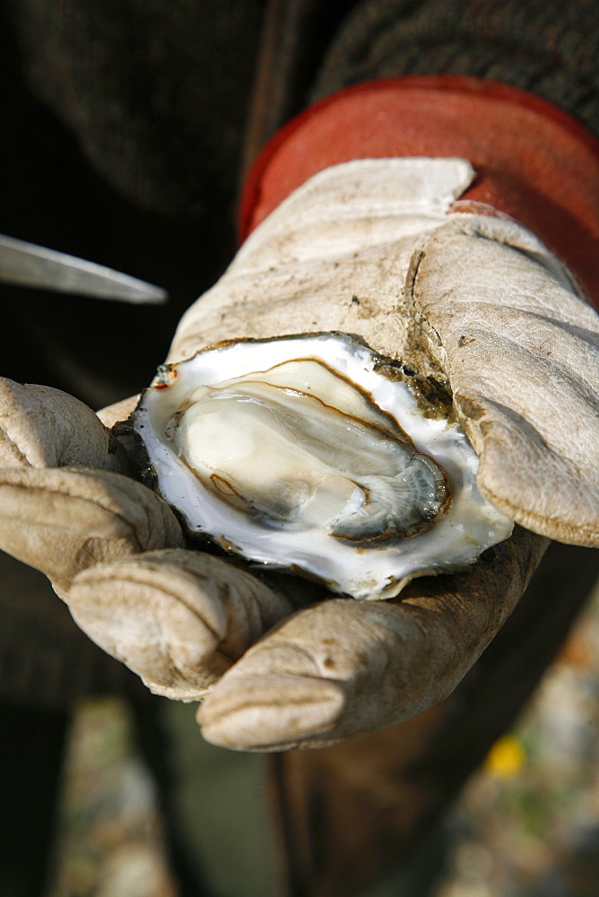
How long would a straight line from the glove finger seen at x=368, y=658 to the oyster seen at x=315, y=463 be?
7.6 cm
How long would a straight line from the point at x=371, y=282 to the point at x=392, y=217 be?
2.7 cm
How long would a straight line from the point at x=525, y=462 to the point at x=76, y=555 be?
9.6 cm
